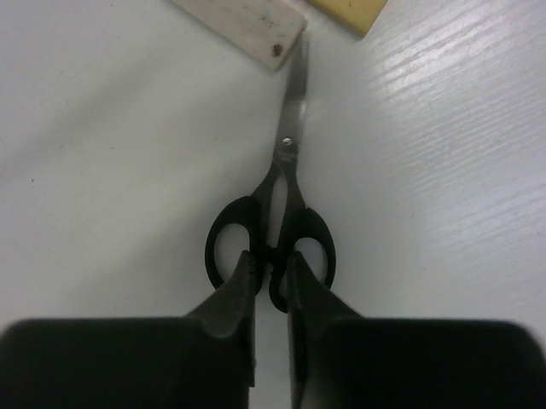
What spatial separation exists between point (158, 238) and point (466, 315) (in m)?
0.14

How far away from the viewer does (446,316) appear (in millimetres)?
146

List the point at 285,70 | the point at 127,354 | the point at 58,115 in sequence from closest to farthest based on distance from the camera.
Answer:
the point at 127,354, the point at 285,70, the point at 58,115

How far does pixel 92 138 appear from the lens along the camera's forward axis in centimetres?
14.9

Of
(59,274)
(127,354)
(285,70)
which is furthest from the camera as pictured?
(59,274)

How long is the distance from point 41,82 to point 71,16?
0.03 meters

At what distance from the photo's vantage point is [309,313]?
0.08 m

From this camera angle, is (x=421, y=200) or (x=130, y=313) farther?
(x=130, y=313)

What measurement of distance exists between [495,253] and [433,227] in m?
0.03

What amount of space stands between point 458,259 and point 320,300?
3.13 inches

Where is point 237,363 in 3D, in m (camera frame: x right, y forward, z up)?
(-0.008, 0.064, -0.030)

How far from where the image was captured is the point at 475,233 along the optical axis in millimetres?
133

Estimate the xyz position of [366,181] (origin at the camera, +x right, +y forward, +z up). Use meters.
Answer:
(0.036, 0.134, 0.010)

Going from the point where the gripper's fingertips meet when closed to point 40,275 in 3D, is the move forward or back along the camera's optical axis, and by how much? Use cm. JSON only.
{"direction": "forward", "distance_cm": 2.9}

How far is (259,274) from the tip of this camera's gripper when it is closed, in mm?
9

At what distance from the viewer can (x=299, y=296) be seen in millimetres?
92

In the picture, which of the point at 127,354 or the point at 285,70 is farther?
the point at 285,70

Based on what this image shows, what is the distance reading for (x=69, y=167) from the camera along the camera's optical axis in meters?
0.15

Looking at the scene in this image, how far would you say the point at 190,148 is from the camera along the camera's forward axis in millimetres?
142

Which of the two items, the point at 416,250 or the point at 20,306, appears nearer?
the point at 416,250

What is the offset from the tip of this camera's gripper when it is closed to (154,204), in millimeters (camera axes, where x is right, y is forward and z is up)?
(-54, 5, 24)

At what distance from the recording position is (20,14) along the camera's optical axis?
0.450 feet

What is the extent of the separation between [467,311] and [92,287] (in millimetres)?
182

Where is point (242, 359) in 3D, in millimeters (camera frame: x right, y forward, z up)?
(-8, 73, -33)

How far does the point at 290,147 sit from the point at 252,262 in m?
0.05

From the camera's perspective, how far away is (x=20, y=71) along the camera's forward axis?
14.5cm

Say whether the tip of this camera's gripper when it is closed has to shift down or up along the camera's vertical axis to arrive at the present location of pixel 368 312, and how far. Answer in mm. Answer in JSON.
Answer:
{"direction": "down", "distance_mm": 25}
